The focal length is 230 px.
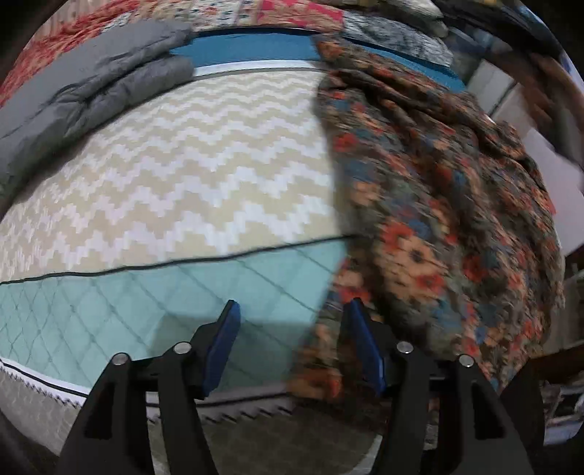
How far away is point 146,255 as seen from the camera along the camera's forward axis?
0.112 metres

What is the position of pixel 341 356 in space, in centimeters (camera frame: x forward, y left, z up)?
(9.8, -2.5, -5.4)

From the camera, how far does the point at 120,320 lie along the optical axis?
0.094 meters

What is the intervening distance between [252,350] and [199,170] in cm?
12.1

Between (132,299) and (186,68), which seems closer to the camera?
(132,299)

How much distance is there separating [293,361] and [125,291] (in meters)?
0.101

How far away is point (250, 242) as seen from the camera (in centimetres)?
12.6

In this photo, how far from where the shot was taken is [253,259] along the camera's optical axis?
0.404ft

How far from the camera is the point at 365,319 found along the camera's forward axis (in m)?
0.088

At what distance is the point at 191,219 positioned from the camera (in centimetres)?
12.7

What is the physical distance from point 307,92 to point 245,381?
27.6 centimetres

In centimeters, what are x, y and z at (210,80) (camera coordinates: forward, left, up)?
(21.0, 9.8, 20.3)

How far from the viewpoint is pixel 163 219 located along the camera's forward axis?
124 mm

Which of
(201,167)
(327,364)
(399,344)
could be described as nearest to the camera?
(399,344)

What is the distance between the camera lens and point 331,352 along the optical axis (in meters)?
0.100

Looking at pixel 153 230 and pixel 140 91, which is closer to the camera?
pixel 153 230

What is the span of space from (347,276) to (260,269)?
0.159 ft
